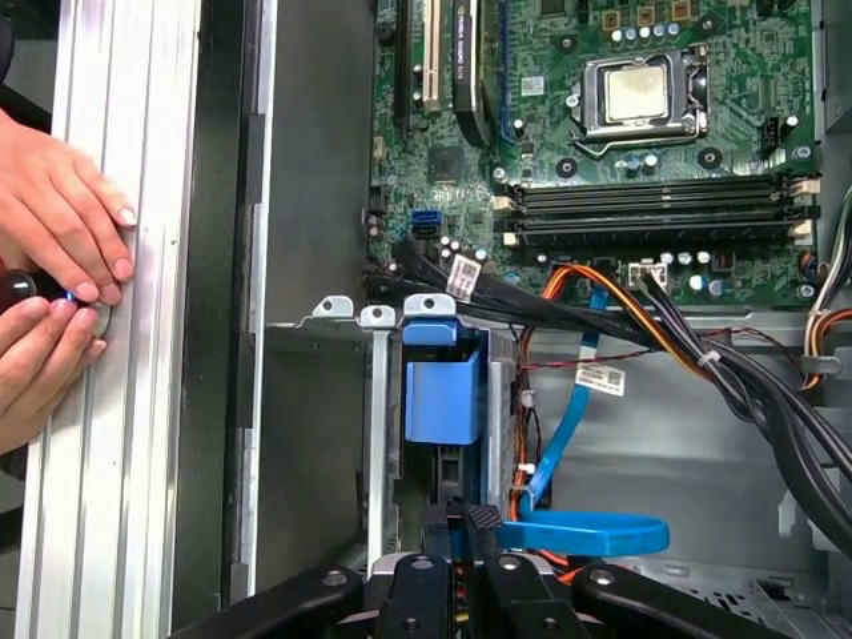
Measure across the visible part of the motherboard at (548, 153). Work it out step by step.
Actual size ≈ 24.9 cm
Endpoints: (372, 153), (818, 153)
Size in the image = 818 − 372 = 446 px
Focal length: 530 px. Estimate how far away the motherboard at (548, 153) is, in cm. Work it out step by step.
Distance from the camera = focal length × actual size / size in the image = 530 × 24.9 / 446 = 29.6 cm
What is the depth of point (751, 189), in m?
0.27
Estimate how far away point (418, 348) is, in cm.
17.7
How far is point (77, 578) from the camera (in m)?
0.40
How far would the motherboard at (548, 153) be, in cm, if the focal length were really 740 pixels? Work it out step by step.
Distance from the camera = focal length × actual size / size in the image = 740 × 24.9 / 446 = 41.3 cm
